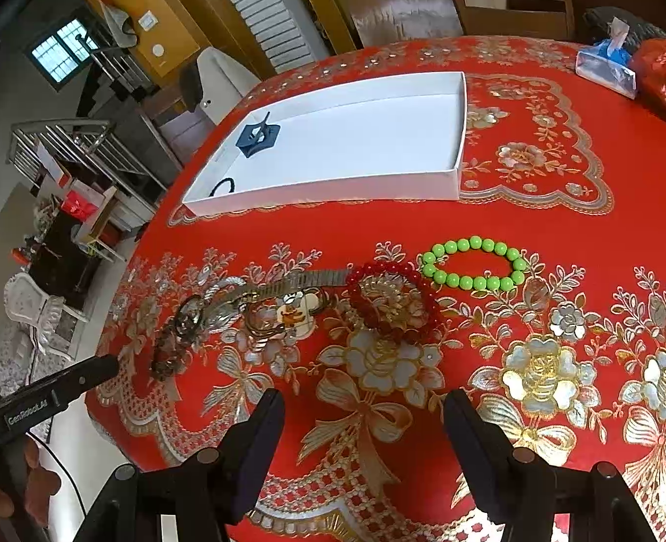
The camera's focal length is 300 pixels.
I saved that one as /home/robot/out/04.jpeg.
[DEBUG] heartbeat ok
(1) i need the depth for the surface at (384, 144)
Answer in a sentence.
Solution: The camera is 30.6 cm from the surface at (384, 144).
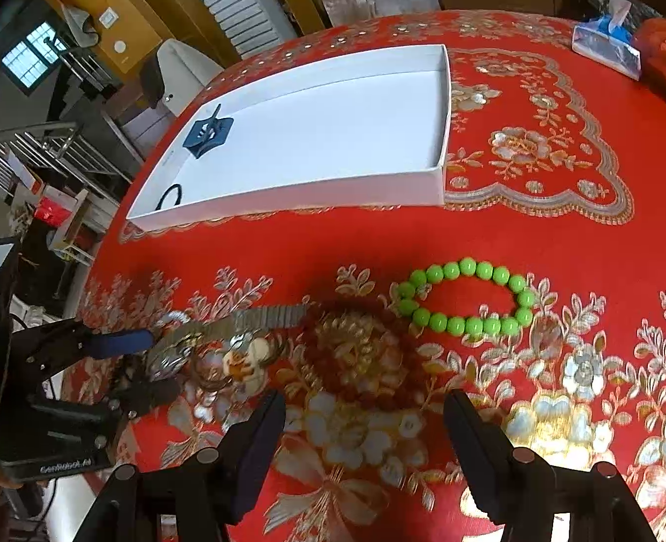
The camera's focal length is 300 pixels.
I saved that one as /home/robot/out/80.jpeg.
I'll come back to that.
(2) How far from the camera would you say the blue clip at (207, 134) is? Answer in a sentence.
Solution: I'd estimate 32.5 cm.
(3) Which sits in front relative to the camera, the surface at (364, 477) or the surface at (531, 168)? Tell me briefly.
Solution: The surface at (364, 477), I think.
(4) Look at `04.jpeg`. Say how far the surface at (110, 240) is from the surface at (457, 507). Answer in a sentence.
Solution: I'd say 354.7 cm.
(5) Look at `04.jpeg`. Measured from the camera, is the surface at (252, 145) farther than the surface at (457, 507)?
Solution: yes
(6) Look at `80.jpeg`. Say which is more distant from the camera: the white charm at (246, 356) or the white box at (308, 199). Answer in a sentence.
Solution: The white box sits farther back.
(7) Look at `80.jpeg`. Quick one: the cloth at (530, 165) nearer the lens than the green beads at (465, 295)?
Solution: no
